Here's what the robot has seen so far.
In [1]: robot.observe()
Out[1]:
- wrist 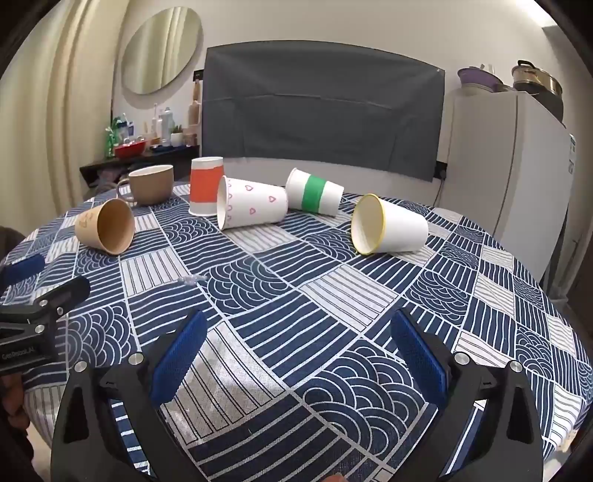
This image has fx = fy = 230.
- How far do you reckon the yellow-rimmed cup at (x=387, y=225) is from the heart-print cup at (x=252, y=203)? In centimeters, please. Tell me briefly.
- Roughly 17.0 cm.
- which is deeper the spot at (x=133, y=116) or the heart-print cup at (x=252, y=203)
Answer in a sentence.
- That would be the spot at (x=133, y=116).
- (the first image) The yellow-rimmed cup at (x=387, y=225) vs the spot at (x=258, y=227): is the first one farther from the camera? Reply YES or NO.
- NO
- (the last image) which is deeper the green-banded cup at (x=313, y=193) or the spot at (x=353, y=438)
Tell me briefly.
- Looks like the green-banded cup at (x=313, y=193).
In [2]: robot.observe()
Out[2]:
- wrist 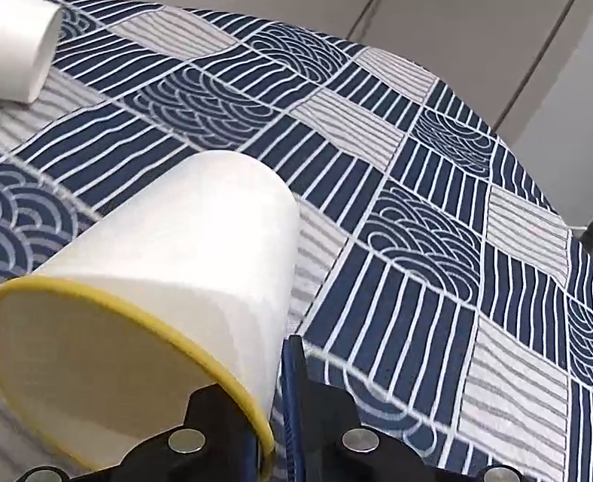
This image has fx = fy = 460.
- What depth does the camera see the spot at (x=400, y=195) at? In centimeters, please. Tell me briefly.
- 27.4 cm.
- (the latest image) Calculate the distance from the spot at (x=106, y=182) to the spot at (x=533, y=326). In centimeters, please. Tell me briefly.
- About 23.8 cm.
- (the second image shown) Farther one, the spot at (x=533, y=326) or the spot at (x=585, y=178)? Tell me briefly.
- The spot at (x=585, y=178), I'd say.
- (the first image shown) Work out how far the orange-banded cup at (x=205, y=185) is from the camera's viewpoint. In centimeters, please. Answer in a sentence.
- The orange-banded cup at (x=205, y=185) sits about 33.3 cm away.
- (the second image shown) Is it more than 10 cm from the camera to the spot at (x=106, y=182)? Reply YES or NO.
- YES
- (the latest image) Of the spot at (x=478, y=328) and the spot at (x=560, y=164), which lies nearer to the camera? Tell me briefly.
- Looks like the spot at (x=478, y=328).
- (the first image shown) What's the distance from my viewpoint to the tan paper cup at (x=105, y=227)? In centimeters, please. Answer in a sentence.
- The camera is 23.8 cm from the tan paper cup at (x=105, y=227).
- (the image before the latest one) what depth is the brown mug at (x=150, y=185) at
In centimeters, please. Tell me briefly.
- Looks like 35.9 cm.
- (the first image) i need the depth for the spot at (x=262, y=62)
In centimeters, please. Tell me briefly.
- Somewhere near 78.6 cm.
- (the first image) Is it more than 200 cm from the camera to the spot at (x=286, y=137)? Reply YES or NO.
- NO
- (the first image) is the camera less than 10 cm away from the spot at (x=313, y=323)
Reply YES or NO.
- NO
